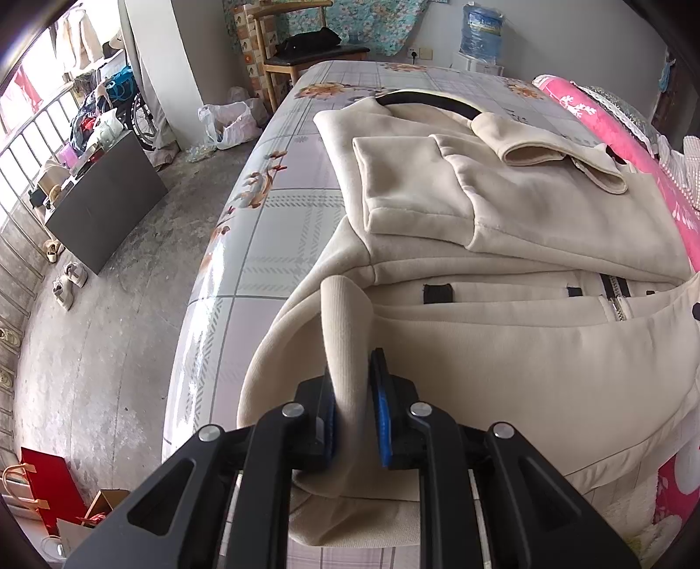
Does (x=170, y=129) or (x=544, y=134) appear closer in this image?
(x=544, y=134)

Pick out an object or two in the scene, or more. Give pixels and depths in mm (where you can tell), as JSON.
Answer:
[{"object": "dark cabinet", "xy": [105, 205]}, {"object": "wooden chair", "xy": [335, 54]}, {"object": "cream zip jacket", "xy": [503, 350], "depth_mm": 121}, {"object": "bed", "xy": [280, 210], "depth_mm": 191}, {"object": "water bottle", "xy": [481, 31]}]

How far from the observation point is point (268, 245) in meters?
0.17

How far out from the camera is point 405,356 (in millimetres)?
125

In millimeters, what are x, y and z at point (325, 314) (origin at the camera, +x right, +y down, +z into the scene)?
(-10, 8, 109)

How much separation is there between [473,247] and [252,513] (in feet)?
0.51

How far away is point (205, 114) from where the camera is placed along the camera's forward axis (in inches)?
39.23

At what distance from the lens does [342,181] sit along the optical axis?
0.597 feet

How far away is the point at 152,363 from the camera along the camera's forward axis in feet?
2.08

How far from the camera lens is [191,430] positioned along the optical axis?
0.385 feet

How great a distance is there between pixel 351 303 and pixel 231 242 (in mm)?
118

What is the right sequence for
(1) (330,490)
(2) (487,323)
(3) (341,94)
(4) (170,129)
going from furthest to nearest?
(4) (170,129) > (3) (341,94) > (2) (487,323) > (1) (330,490)

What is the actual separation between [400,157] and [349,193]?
53mm

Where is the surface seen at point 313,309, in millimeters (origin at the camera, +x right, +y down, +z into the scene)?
(-17, 7, 124)

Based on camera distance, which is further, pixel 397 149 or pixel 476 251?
pixel 397 149

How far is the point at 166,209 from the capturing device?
967 millimetres

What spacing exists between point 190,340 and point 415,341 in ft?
0.44

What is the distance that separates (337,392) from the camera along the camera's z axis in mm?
91
